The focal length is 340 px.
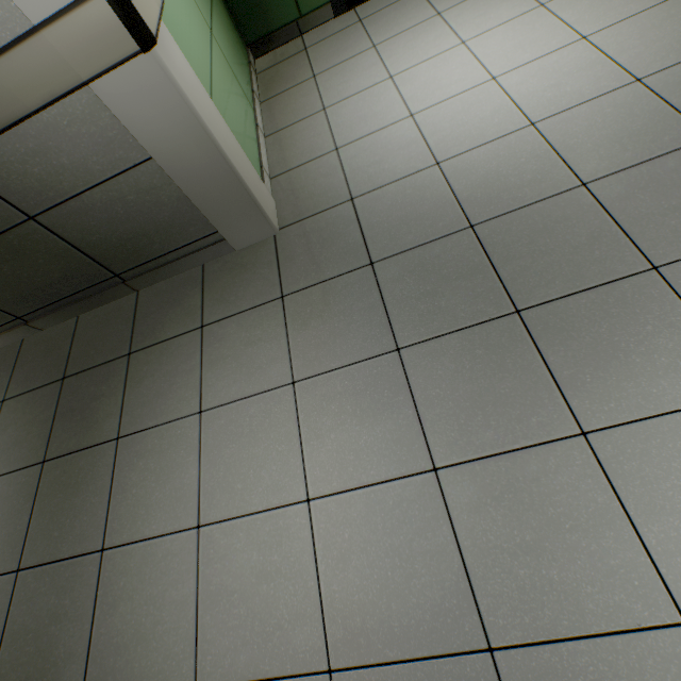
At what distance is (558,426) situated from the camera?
3.82 feet

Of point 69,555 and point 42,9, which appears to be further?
point 69,555

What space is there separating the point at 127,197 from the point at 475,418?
75.2 inches

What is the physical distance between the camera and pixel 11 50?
1145 mm

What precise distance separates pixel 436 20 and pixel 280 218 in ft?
6.39

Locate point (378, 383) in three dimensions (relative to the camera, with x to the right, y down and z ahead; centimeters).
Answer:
(16, 18, 144)

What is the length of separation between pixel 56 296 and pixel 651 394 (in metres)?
3.06

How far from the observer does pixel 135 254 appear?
2.01 m

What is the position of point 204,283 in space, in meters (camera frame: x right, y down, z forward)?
(-0.82, -0.34, 2.06)

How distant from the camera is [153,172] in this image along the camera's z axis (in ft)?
5.32

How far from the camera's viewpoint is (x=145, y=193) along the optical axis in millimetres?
1699

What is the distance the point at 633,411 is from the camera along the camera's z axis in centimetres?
111

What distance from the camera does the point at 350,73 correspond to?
2.54 metres

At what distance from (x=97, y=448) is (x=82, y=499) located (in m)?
0.24

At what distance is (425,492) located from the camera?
1207mm

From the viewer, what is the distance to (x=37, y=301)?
7.16ft

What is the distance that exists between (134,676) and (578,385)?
6.31ft

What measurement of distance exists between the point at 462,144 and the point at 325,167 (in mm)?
823

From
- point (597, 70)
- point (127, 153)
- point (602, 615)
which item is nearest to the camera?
point (602, 615)

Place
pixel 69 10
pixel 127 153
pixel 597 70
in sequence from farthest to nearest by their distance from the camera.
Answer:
pixel 597 70 > pixel 127 153 > pixel 69 10

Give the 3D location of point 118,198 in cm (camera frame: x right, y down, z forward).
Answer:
(-111, -71, 170)

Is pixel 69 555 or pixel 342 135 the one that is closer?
pixel 69 555

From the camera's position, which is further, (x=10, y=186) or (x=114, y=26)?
(x=10, y=186)
